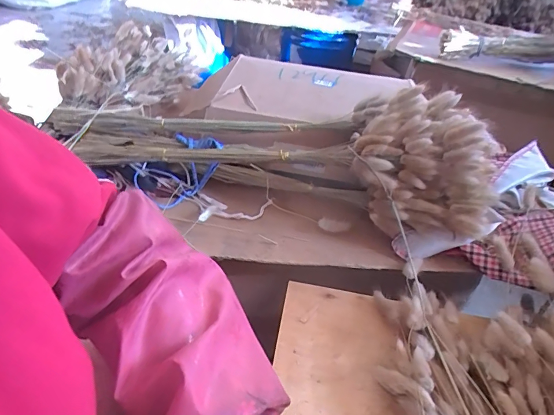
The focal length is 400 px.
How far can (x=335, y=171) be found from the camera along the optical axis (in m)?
0.603

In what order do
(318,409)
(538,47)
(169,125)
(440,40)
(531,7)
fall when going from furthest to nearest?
1. (531,7)
2. (440,40)
3. (538,47)
4. (169,125)
5. (318,409)

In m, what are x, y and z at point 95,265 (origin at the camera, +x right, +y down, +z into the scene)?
(-0.122, 0.039, 0.270)

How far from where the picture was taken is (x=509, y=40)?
0.985m

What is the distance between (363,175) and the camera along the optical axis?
50.6 centimetres

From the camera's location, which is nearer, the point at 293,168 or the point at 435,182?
the point at 435,182

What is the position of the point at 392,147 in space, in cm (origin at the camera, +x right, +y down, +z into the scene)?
(14.2, -7.4, 49.2)

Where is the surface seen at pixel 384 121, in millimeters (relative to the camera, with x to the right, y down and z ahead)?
(140, -112, 520)

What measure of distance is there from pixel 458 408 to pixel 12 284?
0.377 metres

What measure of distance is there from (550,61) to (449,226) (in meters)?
0.725

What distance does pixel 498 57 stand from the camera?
97.3cm

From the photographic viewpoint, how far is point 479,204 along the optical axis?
1.581ft

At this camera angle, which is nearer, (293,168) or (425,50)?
(293,168)

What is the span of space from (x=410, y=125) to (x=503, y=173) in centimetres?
17.9

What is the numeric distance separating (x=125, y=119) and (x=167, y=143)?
76mm

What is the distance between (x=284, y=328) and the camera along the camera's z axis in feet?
1.539

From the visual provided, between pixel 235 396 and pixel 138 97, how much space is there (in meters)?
0.617

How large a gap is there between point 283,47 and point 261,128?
1716 mm

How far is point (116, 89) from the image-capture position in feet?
2.228

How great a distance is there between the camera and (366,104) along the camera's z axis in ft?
1.864

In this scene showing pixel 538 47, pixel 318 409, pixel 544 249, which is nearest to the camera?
pixel 318 409

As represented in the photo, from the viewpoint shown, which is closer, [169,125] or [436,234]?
[436,234]

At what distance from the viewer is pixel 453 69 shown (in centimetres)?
107.5
